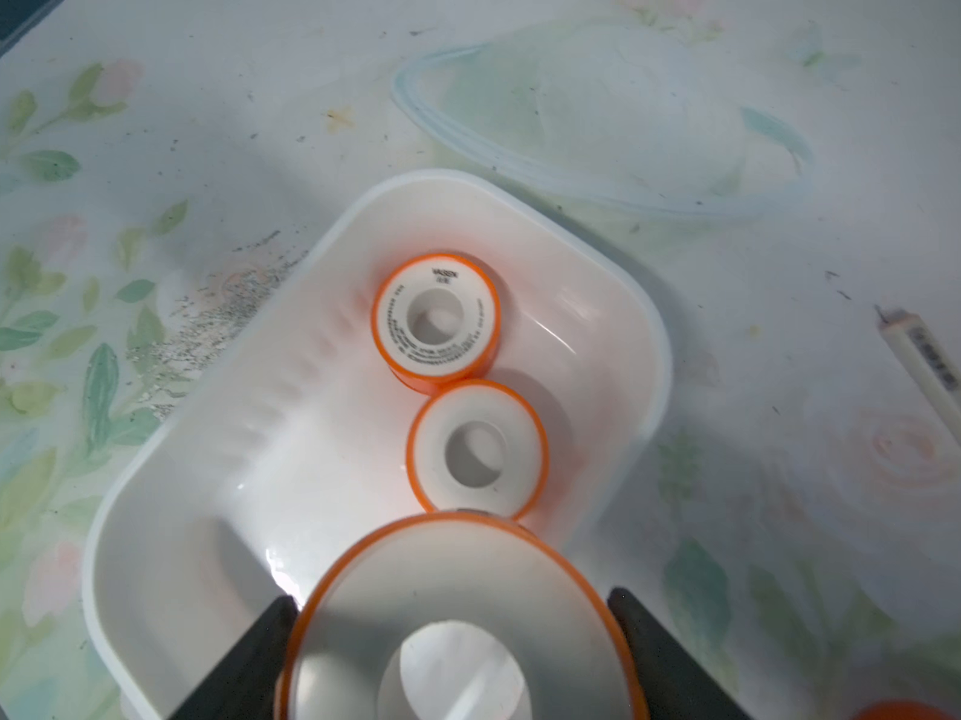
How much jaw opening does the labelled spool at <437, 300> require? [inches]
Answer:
It's about 2.8 inches across.
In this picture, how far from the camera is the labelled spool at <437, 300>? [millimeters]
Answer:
I'd say 230 millimeters.
